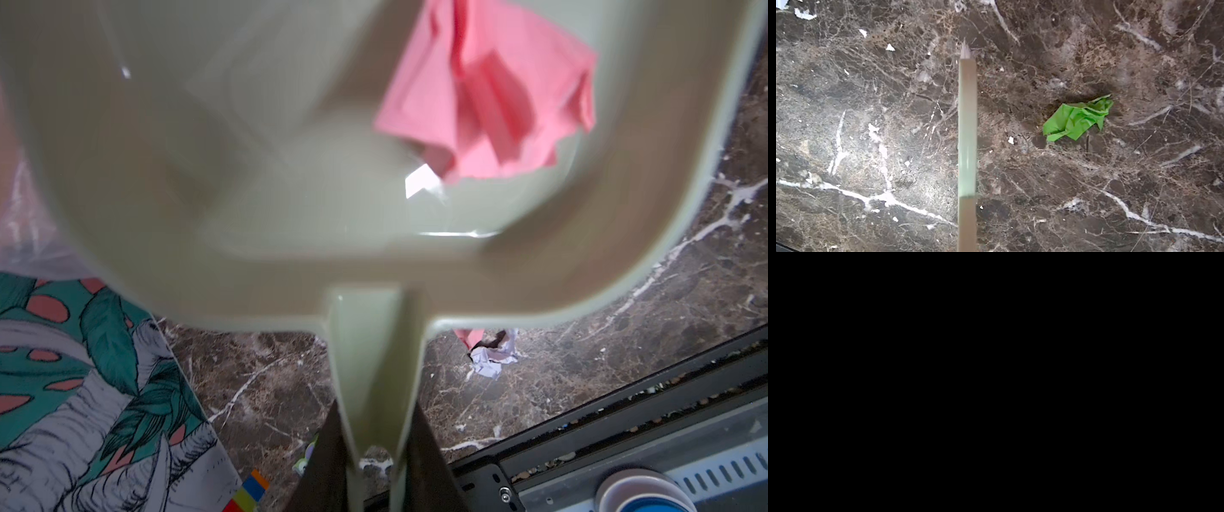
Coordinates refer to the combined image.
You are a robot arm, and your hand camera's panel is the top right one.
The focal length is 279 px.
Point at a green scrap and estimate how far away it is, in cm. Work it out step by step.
Pixel: (1078, 119)
Endpoints: (1042, 127), (1108, 114)
Span in the image = √((1108 − 1042)² + (127 − 114)²) = 67 px
Real span ≈ 6.1 cm
Distance = focal length × real span ÷ span in the image = 279 × 6.1 ÷ 67 = 25.4 cm
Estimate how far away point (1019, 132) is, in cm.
29.1
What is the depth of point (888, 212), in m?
0.324
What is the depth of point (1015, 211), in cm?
31.6
